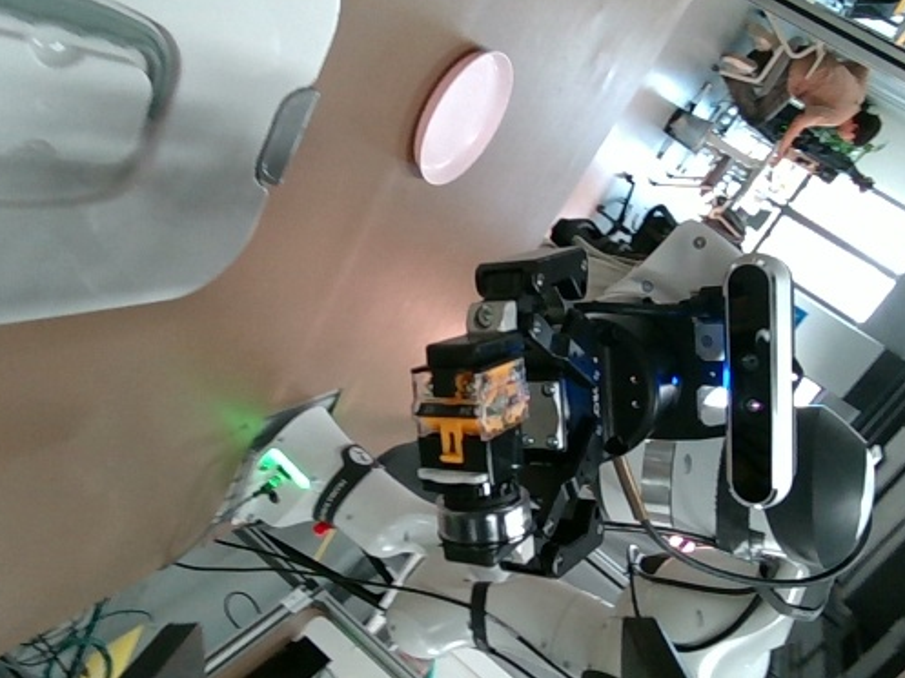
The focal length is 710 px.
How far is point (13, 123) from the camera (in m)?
0.293
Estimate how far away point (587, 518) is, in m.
0.347
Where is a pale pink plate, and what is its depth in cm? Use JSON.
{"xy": [463, 112], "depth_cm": 90.5}
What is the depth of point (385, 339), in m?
1.211
